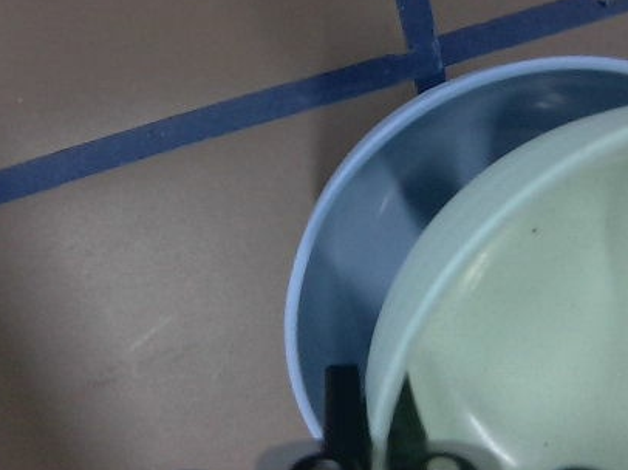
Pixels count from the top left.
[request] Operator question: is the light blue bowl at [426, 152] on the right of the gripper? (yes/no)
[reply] yes
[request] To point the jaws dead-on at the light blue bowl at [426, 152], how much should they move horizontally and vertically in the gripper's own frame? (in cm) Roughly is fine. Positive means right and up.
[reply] 2, 5
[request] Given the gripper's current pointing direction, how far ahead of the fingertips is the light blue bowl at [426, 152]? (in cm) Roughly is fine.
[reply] 6
